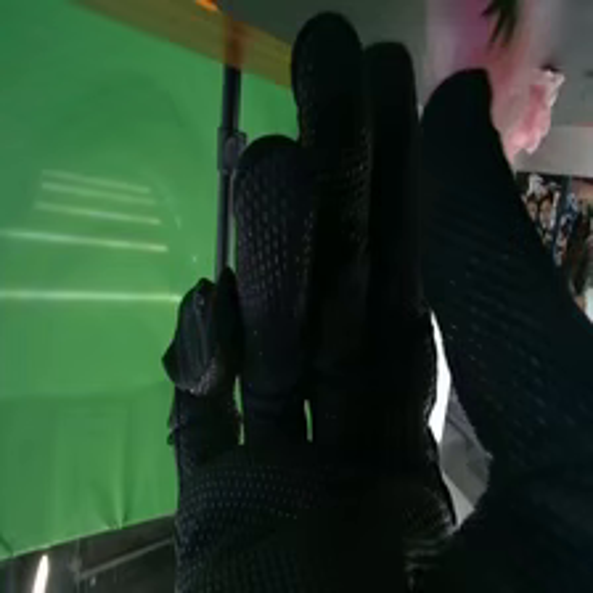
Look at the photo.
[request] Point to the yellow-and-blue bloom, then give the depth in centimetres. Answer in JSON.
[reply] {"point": null, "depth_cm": null}
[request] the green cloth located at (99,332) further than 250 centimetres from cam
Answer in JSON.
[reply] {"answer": false}
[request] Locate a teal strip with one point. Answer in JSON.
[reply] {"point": null}
